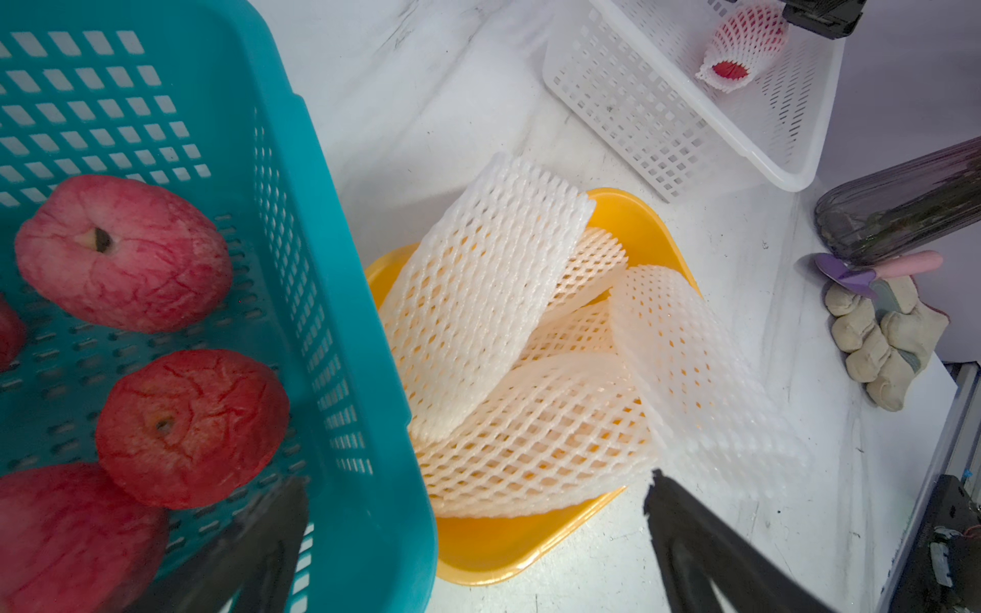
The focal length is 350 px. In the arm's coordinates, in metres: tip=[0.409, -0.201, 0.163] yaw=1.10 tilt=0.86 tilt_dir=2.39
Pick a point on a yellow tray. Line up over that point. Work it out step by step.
Yellow tray: pixel (499, 546)
Spot straight below the gripper: (427, 467)
Error right in the image ≈ 0.038 m
Error up in the image ≈ -0.035 m
Image right, in the arm's axes = (cos(yaw), sin(yaw)) = (cos(1.10), sin(1.10)) = (0.454, 0.891)
Image up, in the arm's axes = (-sin(yaw), cos(yaw)) = (-0.891, 0.454)
Move = error right · image right + error up · image up = 0.038 · (0.454, 0.891) + (-0.035) · (-0.891, 0.454) = (0.048, 0.018) m
New position = tip + move = (0.409, -0.201) + (0.048, 0.018) = (0.457, -0.183) m
Distance to move = √(0.048² + 0.018²) = 0.051 m
Already lined up (within 0.02 m)? 0.051 ≥ 0.02, so no
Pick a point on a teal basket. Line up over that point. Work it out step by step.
Teal basket: pixel (340, 329)
Spot straight below the gripper: (427, 467)
Error right in the image ≈ -0.045 m
Error up in the image ≈ 0.051 m
Image right, in the arm's axes = (cos(yaw), sin(yaw)) = (cos(1.10), sin(1.10)) = (0.454, 0.891)
Image up, in the arm's axes = (-sin(yaw), cos(yaw)) = (-0.891, 0.454)
Move = error right · image right + error up · image up = -0.045 · (0.454, 0.891) + 0.051 · (-0.891, 0.454) = (-0.066, -0.017) m
New position = tip + move = (0.409, -0.201) + (-0.066, -0.017) = (0.343, -0.218) m
Distance to move = √((-0.066)² + (-0.017)²) = 0.068 m
Already lined up (within 0.02 m)? 0.068 ≥ 0.02, so no
